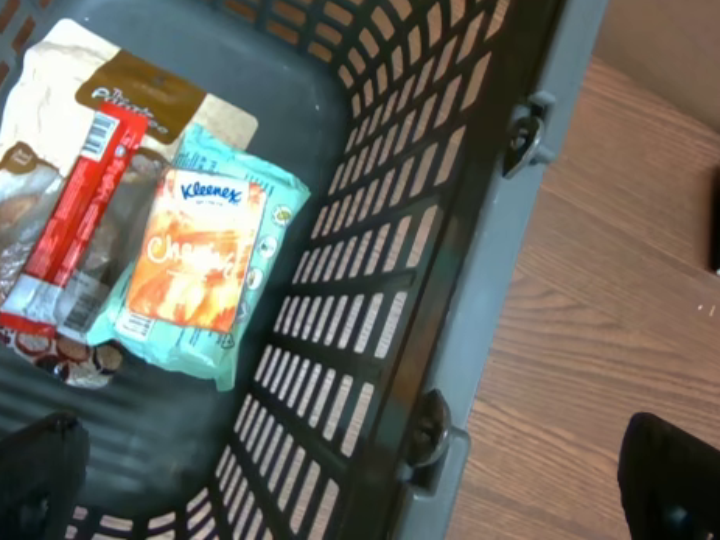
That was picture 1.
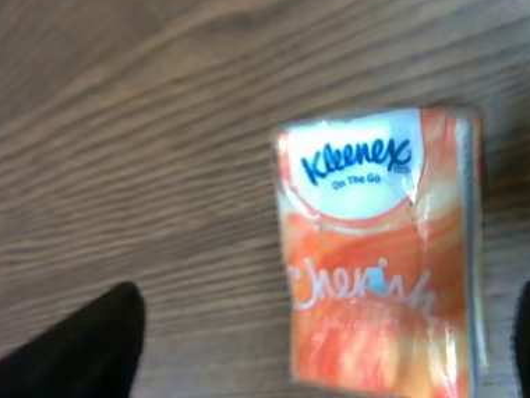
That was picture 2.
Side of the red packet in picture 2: right.
